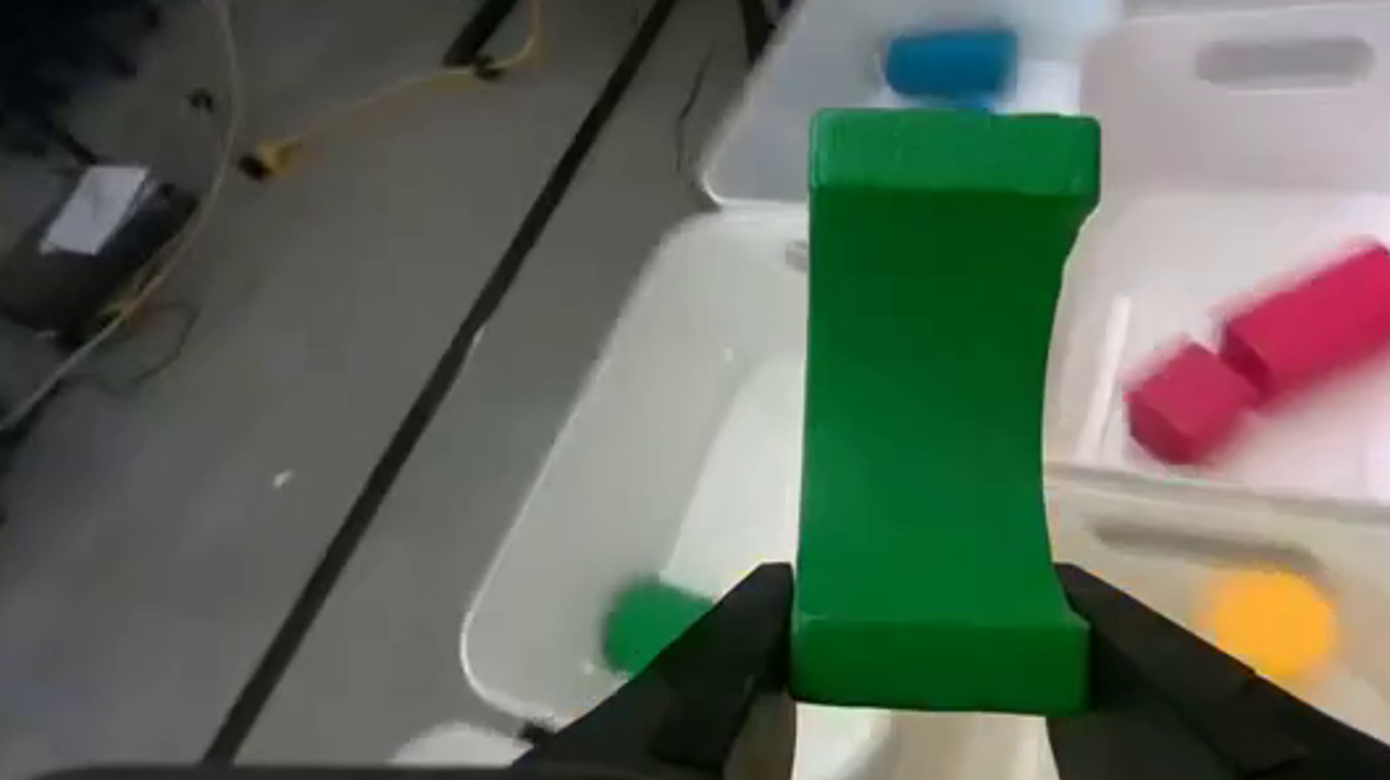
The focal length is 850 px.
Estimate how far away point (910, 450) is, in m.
0.096
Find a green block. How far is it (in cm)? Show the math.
Location: (939, 405)
Opposite edges: (938, 710), (952, 109)
Span in pixels = sqrt((952 - 938)^2 + (710 - 109)^2) = 601 px
True span: about 6.2 cm
Distance from the camera = focal length * true span / span in pixels = 850 * 6.2 / 601 = 8.8 cm
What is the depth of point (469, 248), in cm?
202.5
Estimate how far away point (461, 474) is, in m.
1.661
